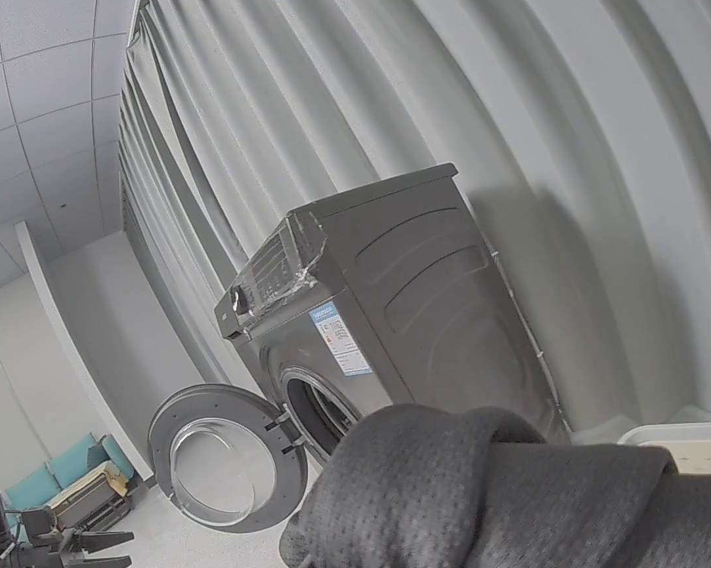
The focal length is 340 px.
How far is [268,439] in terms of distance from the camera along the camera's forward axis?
83.3cm

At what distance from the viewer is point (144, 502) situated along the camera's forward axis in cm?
241.0

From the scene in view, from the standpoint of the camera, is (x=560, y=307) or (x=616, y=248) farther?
(x=560, y=307)

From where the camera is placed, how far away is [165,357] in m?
3.906

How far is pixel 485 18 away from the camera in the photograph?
2.005 ft

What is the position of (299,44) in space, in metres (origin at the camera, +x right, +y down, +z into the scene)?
(-0.214, -0.848, 1.083)

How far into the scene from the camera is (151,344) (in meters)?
3.882

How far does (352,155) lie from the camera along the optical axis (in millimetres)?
1103

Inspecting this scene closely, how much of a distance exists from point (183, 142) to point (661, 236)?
2.126m

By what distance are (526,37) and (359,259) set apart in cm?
64.3

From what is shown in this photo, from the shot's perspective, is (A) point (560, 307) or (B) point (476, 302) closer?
(B) point (476, 302)

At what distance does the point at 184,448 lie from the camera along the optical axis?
832 millimetres

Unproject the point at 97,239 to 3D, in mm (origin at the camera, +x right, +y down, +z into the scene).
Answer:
(-3518, -666, 4090)

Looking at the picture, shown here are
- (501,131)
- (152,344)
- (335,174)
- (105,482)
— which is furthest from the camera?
(152,344)

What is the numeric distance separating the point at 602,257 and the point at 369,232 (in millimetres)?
535

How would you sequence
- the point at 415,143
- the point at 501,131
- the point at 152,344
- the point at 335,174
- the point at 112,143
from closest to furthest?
the point at 501,131, the point at 415,143, the point at 335,174, the point at 112,143, the point at 152,344

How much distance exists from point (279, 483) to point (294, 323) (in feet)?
1.846

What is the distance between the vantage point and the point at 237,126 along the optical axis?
1.418 meters

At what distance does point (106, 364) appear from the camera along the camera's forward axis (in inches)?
138.03

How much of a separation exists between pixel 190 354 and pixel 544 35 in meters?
4.448

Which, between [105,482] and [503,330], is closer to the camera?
[503,330]

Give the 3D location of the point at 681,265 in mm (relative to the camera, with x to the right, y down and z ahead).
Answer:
(707, -57, 550)

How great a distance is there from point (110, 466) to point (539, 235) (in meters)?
3.863
